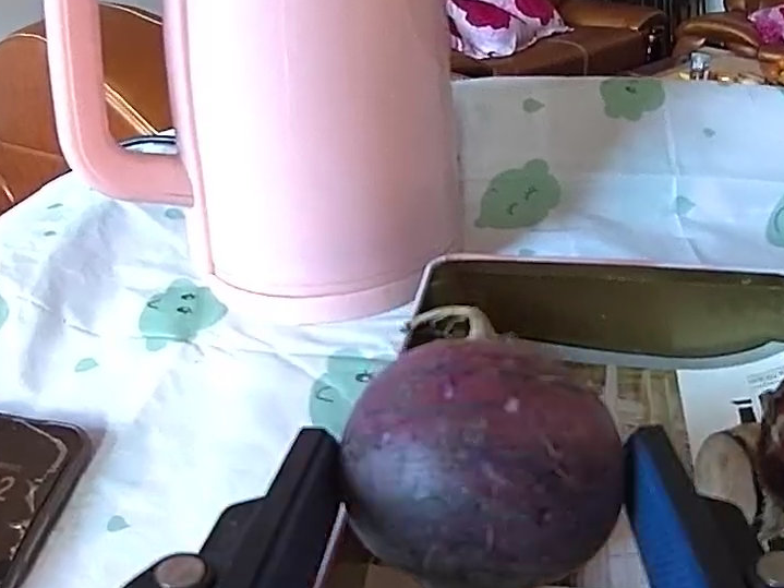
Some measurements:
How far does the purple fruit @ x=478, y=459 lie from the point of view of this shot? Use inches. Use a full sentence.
The purple fruit @ x=478, y=459 sits 3.8 in from the camera.
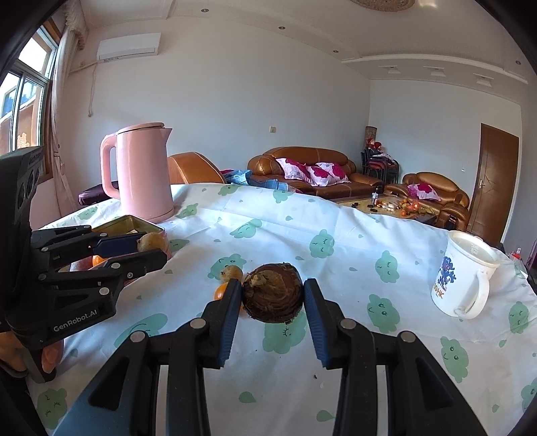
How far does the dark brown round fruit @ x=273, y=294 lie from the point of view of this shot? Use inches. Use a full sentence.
The dark brown round fruit @ x=273, y=294 sits 4.2 in from the camera.
